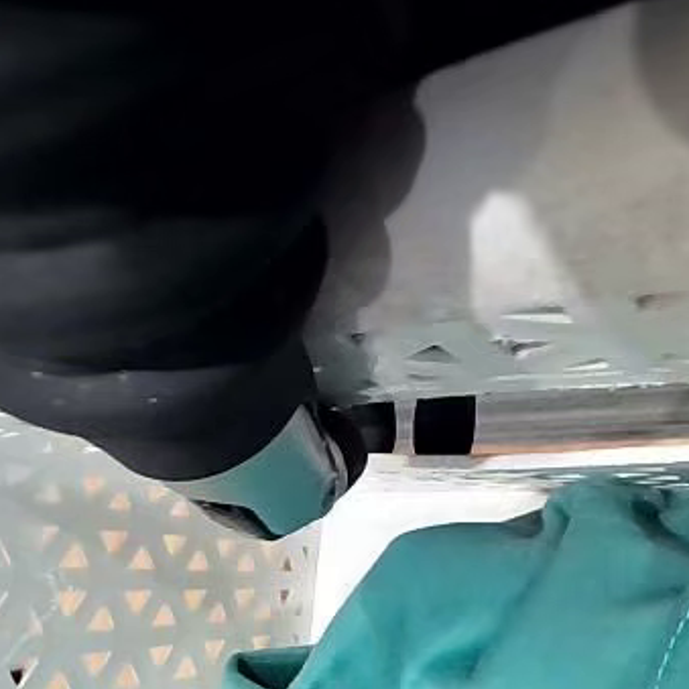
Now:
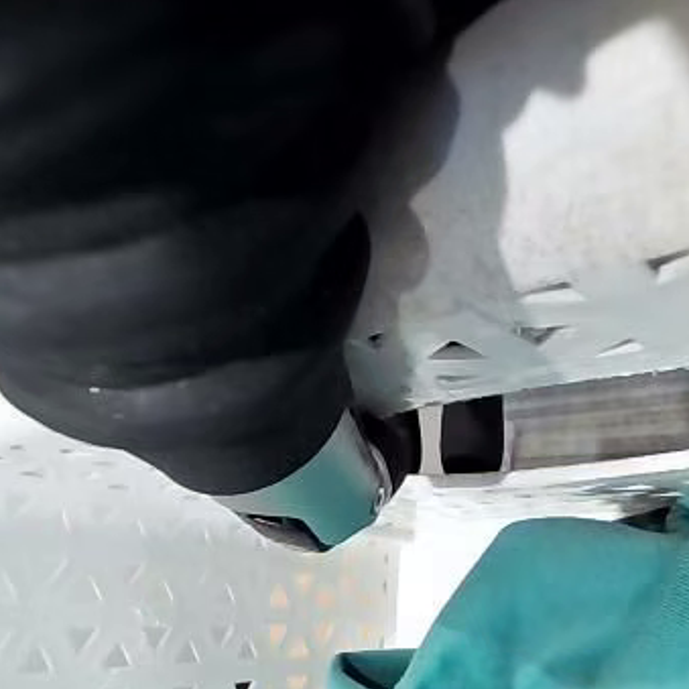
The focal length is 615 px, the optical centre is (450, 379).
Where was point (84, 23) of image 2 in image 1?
on the gripper
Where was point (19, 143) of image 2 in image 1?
on the gripper
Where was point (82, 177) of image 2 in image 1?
on the gripper
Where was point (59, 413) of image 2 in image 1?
on the gripper
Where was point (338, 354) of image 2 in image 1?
on the gripper
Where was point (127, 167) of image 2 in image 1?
on the gripper
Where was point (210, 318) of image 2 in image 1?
on the gripper
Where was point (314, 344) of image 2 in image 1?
on the gripper
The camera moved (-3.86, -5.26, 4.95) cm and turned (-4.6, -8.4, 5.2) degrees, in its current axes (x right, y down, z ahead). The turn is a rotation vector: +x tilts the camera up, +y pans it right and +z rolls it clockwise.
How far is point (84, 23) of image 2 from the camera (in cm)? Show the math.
In image 1: it moves with the camera, so can't triangulate
Depth ≈ 4.1 cm
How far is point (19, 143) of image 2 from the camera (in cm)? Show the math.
In image 1: it moves with the camera, so can't triangulate
Depth ≈ 4.8 cm
